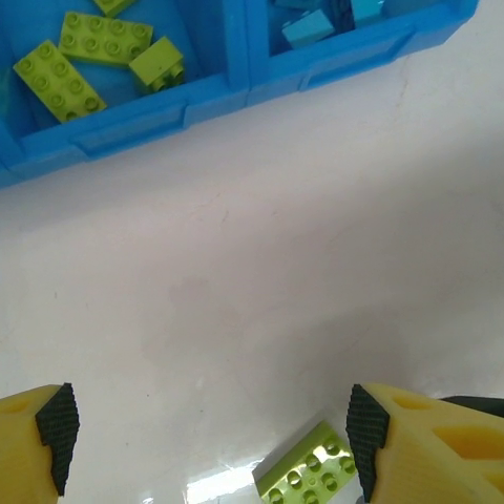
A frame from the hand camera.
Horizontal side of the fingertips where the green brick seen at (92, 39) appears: left
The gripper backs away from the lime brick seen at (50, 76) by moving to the right.
